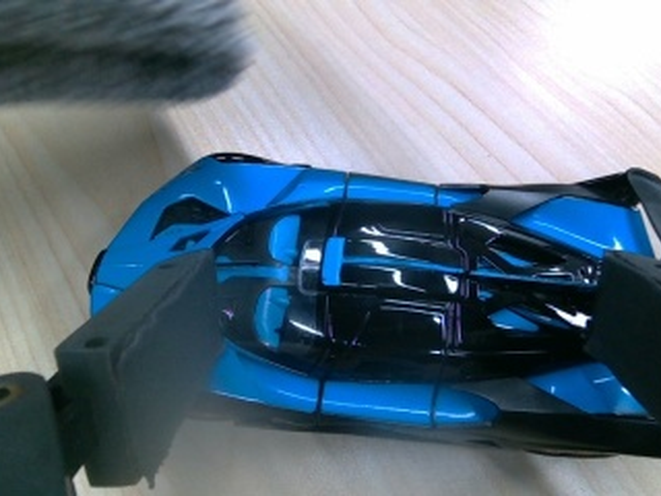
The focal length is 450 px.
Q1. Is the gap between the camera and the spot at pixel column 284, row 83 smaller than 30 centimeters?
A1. Yes

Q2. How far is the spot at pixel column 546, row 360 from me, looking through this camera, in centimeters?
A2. About 9.2 centimeters

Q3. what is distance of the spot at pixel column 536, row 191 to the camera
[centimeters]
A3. About 11.1 centimeters

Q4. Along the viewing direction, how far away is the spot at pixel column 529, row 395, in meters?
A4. About 0.089 meters

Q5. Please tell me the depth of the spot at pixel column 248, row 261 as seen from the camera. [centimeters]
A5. About 10.9 centimeters

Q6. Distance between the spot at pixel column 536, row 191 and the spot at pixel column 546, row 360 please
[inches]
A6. About 1.7 inches

